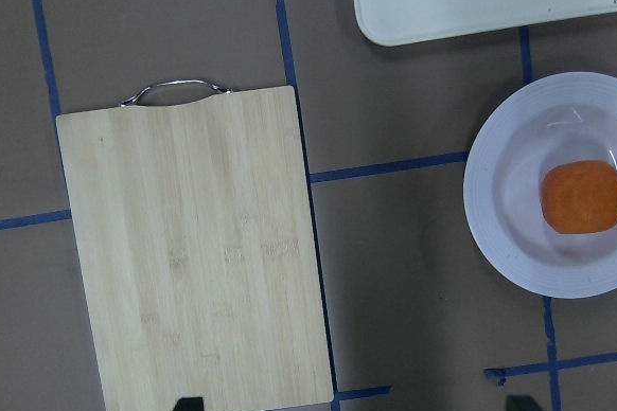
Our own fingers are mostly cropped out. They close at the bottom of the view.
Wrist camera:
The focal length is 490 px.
(1) can u tell if the plate seen at (571, 117) is left or right of gripper
Use a full sentence.
Solution: To reach the plate seen at (571, 117), the hand has to go right.
(2) What up/down adjustment of the end effector, in its own frame, centers it on the plate seen at (571, 117), in m? Use a full sentence.
Solution: In the end effector frame, the vertical misalignment between the approach axis and the plate seen at (571, 117) is 0.135 meters up.
(3) Along the direction of approach, how far does the plate seen at (571, 117) lie ahead of the tips, in m? Use a full sentence.
Solution: Along the gripper's pointing direction, the plate seen at (571, 117) lies ahead of the fingertips by 0.349 meters.
